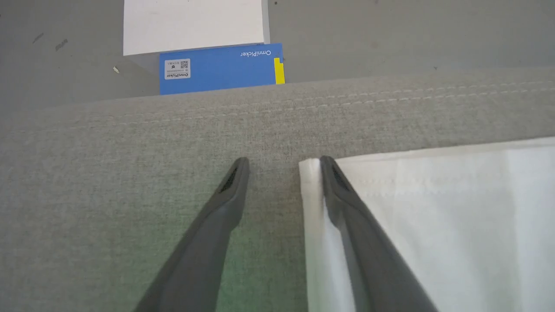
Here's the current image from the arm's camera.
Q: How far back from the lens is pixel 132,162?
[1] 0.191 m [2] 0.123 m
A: [2]
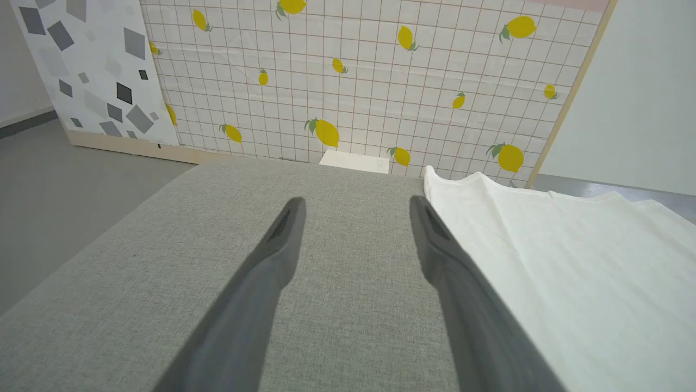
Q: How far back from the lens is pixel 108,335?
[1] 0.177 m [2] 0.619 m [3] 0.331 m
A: [1]
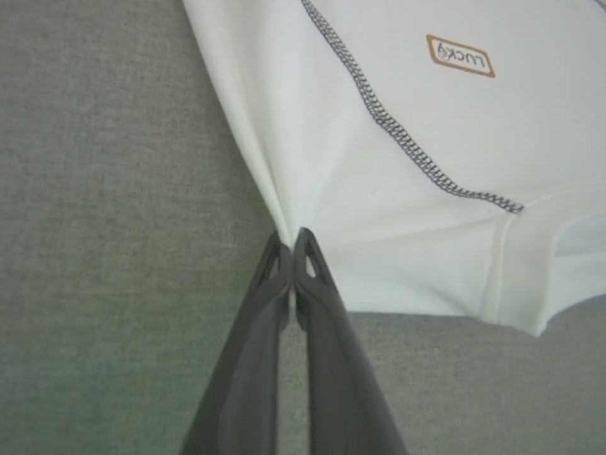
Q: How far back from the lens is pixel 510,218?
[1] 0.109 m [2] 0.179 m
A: [2]
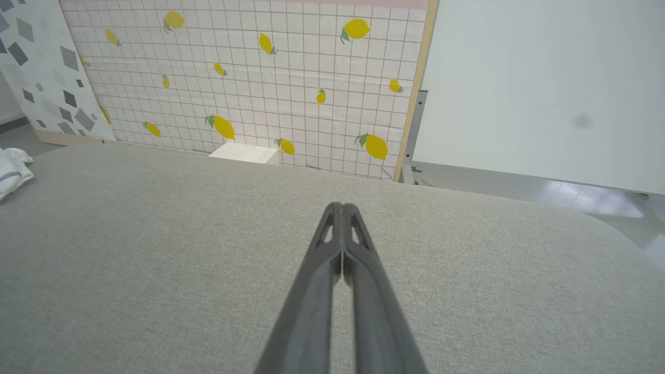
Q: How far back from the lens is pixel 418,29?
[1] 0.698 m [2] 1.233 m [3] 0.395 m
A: [1]
